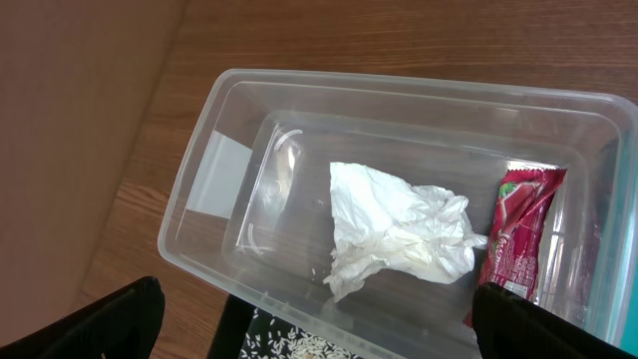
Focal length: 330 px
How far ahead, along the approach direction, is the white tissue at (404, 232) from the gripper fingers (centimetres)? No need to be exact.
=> 15
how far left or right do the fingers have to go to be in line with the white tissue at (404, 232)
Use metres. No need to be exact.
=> right: 0.07
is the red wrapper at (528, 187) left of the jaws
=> No
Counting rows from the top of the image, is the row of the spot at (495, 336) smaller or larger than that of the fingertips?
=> Larger
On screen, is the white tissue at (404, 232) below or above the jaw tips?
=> Above
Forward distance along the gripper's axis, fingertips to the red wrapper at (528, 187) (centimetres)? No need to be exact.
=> 16
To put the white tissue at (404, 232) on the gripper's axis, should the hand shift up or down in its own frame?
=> down
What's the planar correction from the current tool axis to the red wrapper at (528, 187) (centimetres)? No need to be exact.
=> right: 17, down: 4
